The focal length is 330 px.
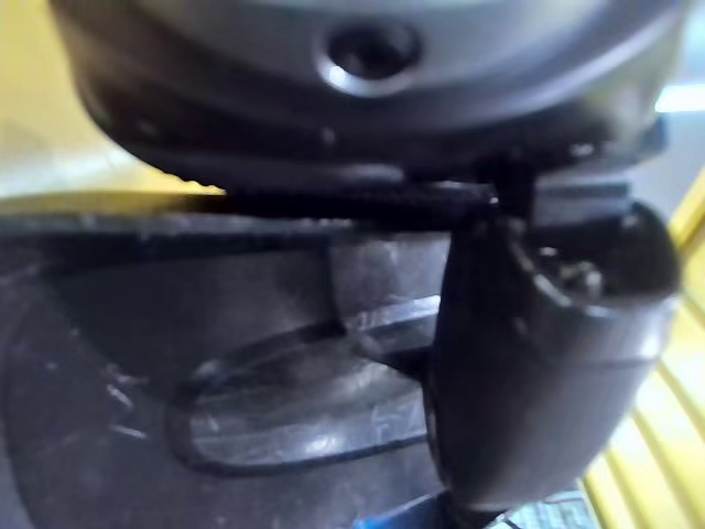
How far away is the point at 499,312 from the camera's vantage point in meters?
0.06

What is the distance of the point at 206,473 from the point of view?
3.52 inches

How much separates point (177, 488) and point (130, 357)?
4.0 cm

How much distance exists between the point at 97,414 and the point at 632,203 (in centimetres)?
11.8

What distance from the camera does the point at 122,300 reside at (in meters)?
0.07

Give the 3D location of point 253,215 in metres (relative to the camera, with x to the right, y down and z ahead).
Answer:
(-0.022, -0.012, 0.062)

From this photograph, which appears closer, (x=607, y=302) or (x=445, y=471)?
(x=607, y=302)

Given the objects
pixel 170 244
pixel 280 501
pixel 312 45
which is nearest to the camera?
pixel 312 45

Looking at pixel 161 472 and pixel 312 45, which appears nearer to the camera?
pixel 312 45

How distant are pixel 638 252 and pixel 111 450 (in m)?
0.12

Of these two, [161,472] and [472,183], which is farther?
[161,472]

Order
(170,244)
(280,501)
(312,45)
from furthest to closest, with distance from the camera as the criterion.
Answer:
(280,501) → (170,244) → (312,45)

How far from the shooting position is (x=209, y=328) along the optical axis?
7.7 centimetres

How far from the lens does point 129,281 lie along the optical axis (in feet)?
0.22

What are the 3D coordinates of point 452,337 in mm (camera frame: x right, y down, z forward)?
(17, 12, 68)

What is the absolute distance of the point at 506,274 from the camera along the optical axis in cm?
5.4

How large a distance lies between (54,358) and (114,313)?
1.4cm

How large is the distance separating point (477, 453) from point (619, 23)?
74 mm

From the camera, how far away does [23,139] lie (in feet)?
0.38

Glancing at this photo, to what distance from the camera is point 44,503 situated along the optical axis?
71 mm

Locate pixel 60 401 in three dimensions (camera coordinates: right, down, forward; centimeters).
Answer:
(-6.5, 2.6, 6.9)

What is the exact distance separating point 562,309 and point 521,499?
0.05 metres

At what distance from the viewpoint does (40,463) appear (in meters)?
0.07
